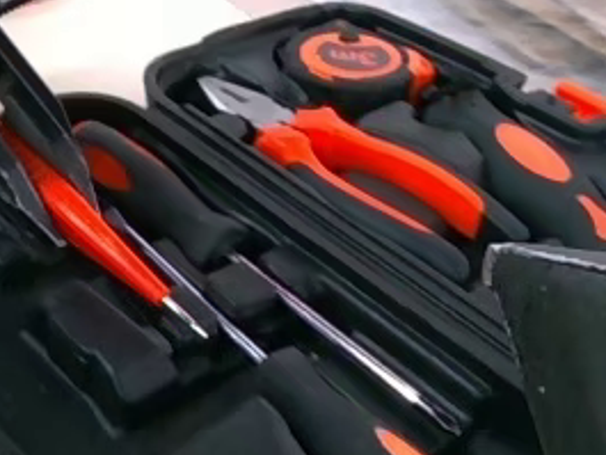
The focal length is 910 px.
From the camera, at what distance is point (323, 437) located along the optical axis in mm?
256

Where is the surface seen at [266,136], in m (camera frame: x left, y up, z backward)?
(0.015, 0.036, -0.359)

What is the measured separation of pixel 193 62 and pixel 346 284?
0.154 m

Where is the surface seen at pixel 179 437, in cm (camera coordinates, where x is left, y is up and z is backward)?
(3.5, -6.0, -25.4)

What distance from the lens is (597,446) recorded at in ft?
0.282

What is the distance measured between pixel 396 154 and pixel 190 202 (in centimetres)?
8.5

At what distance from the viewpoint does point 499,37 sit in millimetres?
493

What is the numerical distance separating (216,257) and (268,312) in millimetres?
29

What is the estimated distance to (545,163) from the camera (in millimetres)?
366

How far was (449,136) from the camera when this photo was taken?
37.8cm

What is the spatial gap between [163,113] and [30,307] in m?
0.114

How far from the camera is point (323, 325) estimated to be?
29.0cm

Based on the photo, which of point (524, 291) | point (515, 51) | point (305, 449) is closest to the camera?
point (524, 291)

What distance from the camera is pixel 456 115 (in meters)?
0.394

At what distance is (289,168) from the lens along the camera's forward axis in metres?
0.349

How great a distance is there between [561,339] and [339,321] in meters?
0.207

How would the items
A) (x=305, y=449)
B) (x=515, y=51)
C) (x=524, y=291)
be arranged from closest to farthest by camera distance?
(x=524, y=291) < (x=305, y=449) < (x=515, y=51)

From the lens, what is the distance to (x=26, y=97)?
0.293 metres

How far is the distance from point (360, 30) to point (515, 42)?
0.298ft

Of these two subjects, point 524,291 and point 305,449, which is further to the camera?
point 305,449

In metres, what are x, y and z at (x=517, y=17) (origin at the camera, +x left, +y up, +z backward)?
(-0.111, 0.111, -0.501)

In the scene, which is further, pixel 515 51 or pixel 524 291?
pixel 515 51
